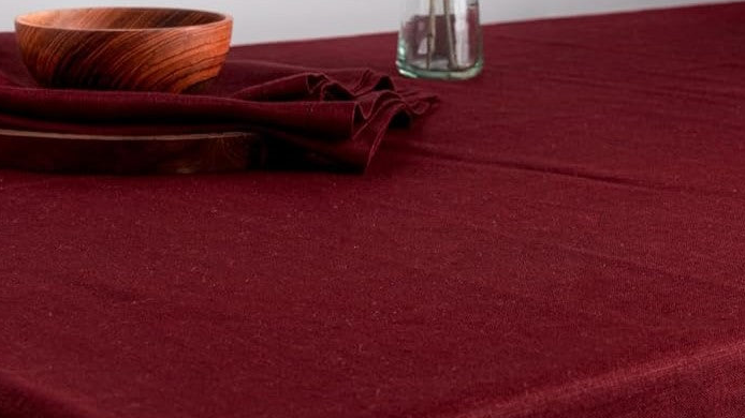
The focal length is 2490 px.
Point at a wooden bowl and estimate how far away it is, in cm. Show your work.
Pixel: (123, 46)
Edges: (18, 46), (227, 46)
Apparent span = 227 - 18 = 209 px
Physical span ~ 12.3 cm
Distance from the camera = focal length * physical span / apparent span = 2490 * 12.3 / 209 = 146.5 cm
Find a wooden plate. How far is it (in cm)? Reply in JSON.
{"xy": [90, 148], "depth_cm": 138.9}
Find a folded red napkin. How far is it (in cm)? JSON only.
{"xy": [217, 104], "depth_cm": 140.5}
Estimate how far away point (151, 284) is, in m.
1.166
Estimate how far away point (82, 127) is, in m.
1.417
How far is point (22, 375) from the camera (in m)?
1.044
